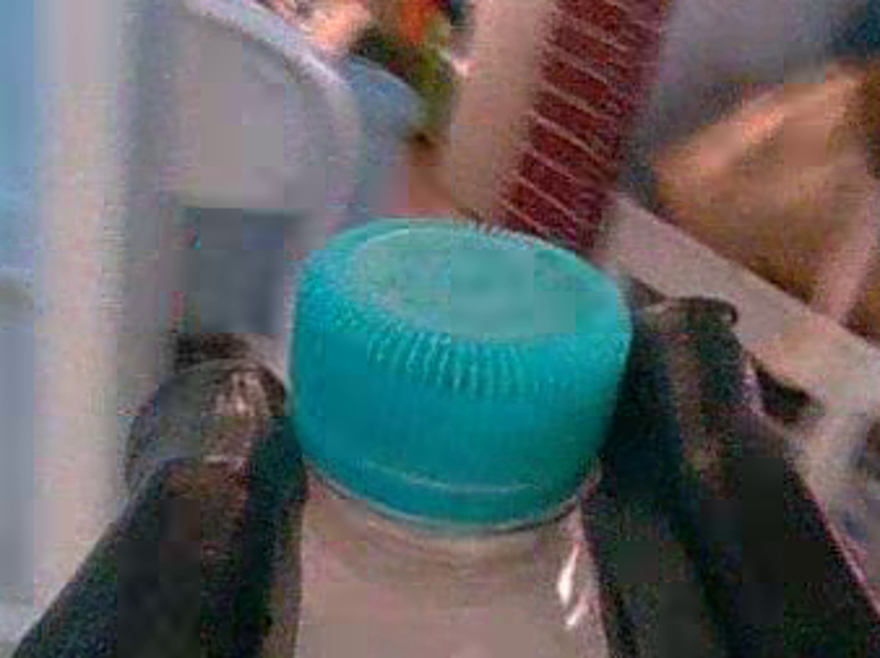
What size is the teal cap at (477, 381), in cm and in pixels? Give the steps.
Actual span ~ 2.7 cm
Opposite edges: (293, 336), (611, 415)
Apparent span = sqrt((611 - 293)**2 + (415 - 336)**2) = 328 px
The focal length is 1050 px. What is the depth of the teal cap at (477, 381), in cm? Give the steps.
Depth = focal length * actual span / apparent span = 1050 * 2.7 / 328 = 8.6 cm
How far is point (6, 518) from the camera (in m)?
0.593
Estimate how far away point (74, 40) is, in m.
0.406
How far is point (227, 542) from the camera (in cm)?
6.9
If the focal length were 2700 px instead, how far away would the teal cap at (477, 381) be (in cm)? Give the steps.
Depth = focal length * actual span / apparent span = 2700 * 2.7 / 328 = 22.2 cm
